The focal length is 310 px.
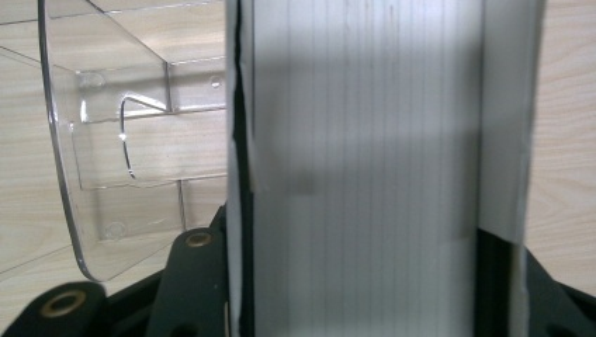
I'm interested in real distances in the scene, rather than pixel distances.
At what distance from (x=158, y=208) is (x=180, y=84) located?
0.102 meters

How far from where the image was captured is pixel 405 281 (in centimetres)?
6.5

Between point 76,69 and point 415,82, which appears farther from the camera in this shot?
point 76,69

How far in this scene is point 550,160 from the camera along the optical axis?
0.258 metres

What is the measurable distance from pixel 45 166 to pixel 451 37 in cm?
30.0

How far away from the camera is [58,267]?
248mm

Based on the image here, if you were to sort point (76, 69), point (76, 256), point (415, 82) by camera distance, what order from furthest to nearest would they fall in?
point (76, 69)
point (76, 256)
point (415, 82)

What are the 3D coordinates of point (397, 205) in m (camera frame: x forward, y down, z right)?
(0.063, 0.008, 0.021)

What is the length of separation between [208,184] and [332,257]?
20.3 cm

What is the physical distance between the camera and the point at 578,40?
9.98 inches

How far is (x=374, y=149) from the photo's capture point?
2.45 inches

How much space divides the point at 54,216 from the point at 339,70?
284 millimetres

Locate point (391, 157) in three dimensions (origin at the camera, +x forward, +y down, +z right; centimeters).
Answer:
(6.3, -0.2, 1.9)

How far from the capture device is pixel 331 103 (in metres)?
0.061

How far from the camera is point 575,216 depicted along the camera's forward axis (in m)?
0.260

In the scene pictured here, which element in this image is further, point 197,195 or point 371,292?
point 197,195

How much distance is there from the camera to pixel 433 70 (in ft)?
0.201

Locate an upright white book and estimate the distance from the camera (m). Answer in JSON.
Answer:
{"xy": [364, 169], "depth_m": 0.063}
